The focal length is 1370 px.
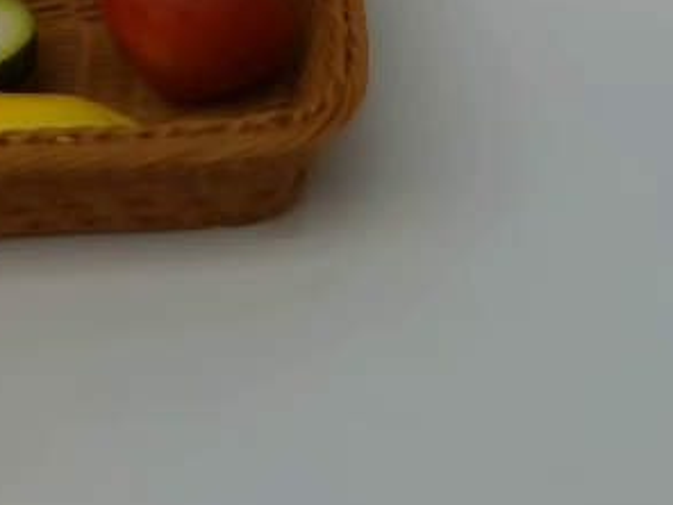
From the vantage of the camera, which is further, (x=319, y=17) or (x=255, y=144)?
(x=319, y=17)

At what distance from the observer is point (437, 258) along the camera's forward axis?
0.529m

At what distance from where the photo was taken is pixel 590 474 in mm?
447

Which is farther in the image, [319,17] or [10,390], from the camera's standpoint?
[319,17]

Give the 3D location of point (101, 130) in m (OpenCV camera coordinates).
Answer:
(-0.083, -0.043, 0.490)

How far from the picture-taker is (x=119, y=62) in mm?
616

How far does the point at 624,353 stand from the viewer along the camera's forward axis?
1.594ft

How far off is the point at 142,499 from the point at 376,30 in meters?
0.279

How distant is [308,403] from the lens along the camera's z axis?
0.479 m

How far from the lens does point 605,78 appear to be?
1.989 feet

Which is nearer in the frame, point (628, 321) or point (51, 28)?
point (628, 321)

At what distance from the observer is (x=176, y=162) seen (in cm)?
48.8

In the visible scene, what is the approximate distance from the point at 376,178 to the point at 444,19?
11.7 cm

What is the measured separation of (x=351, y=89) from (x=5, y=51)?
15.3cm

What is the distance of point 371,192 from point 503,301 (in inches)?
3.24

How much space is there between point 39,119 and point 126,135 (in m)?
0.060

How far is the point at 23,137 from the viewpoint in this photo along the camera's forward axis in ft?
1.603

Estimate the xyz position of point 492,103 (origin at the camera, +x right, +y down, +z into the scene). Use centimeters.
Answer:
(6.8, -6.4, 59.9)

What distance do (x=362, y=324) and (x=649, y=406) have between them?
4.27 inches

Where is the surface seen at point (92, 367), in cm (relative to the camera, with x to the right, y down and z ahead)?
(-8.9, 4.2, 49.8)

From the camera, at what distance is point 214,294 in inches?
20.54
